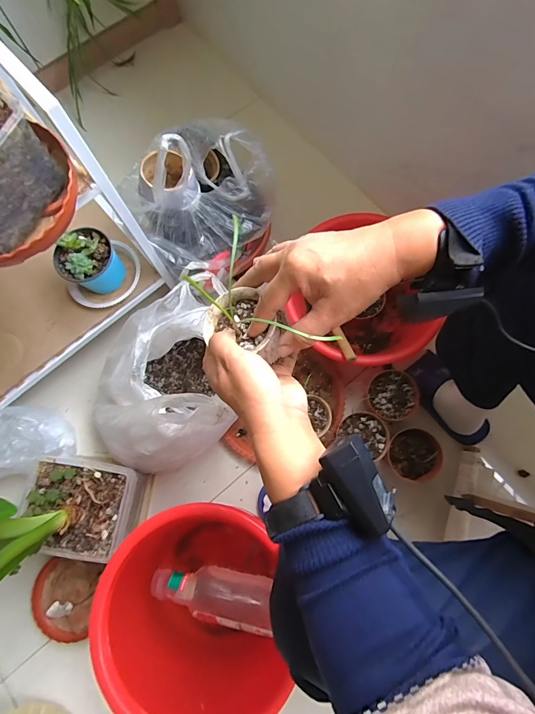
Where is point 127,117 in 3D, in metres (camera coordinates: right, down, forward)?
(-0.456, -0.778, 1.171)

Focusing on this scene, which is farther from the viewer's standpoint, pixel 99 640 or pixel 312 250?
pixel 99 640

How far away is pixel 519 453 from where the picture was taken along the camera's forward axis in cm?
80.2

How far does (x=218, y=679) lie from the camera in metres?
0.566

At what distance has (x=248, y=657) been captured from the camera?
598mm

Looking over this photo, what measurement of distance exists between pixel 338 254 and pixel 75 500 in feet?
2.179

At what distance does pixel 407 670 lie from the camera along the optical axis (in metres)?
0.234

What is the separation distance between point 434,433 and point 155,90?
1348mm

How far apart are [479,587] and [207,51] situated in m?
1.477

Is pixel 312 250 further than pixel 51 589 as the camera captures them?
No

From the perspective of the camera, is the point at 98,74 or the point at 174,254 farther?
the point at 98,74

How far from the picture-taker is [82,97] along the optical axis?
42.36 inches

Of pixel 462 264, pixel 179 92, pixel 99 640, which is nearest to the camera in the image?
pixel 462 264

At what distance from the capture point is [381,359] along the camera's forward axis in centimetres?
75.4

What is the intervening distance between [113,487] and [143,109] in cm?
118.2

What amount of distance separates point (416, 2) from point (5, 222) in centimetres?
140.3

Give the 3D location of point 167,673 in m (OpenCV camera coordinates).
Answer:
(-0.161, 0.507, 0.577)

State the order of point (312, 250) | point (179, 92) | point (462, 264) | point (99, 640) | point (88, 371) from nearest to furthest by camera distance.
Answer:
point (462, 264)
point (312, 250)
point (99, 640)
point (88, 371)
point (179, 92)

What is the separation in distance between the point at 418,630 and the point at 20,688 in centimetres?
91.6

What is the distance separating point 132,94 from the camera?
117.2 centimetres

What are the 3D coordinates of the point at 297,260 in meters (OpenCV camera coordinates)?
(0.026, -0.083, 0.309)

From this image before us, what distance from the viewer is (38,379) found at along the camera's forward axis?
2.617 ft

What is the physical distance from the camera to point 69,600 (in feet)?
2.566
